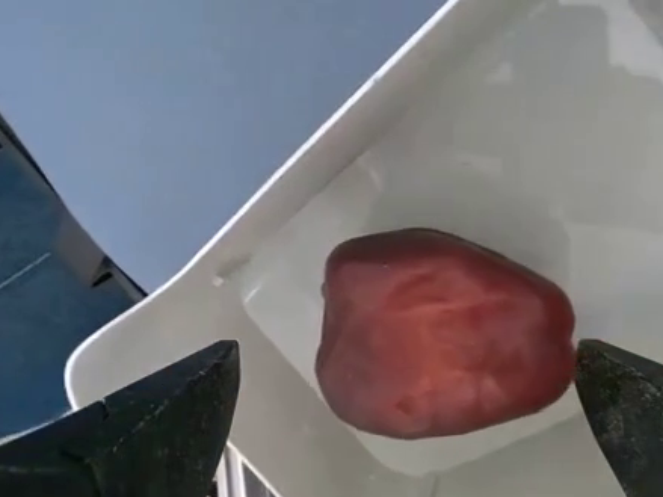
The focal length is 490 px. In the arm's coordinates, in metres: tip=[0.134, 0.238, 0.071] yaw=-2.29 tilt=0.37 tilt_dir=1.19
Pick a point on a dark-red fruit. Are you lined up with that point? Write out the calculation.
Dark-red fruit: at (444, 351)
Where the gripper would land: (422, 322)
Offset right in the picture: about 0.007 m
Offset up in the picture: about -0.006 m
Picture right, in the arm's axes = (cos(yaw), sin(yaw)) = (cos(-2.29), sin(-2.29)) = (-0.659, -0.752)
Picture up, in the arm's axes = (-sin(yaw), cos(yaw)) = (0.752, -0.659)
Move = offset right * picture right + offset up * picture up = 0.007 * (-0.659, -0.752) + (-0.006) * (0.752, -0.659) = (-0.009, -0.001) m
Target = tip + move = (0.134, 0.238) + (-0.009, -0.001) = (0.125, 0.237) m
Length of the move = sqrt((-0.009)^2 + (-0.001)^2) = 0.009 m
Lined up (within 0.02 m)? 0.009 < 0.02, so yes
